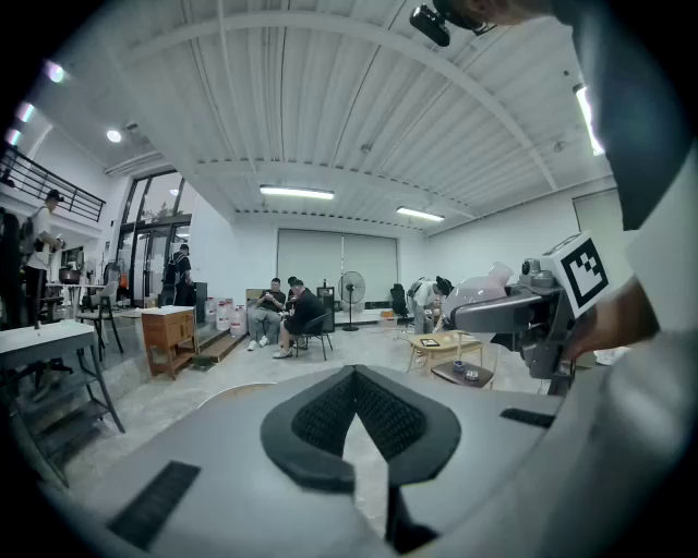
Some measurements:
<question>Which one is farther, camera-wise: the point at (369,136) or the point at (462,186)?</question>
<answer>The point at (462,186).</answer>
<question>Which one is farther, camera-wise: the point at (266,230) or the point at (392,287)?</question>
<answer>The point at (392,287).</answer>
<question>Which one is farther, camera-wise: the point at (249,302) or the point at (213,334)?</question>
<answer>The point at (249,302).</answer>
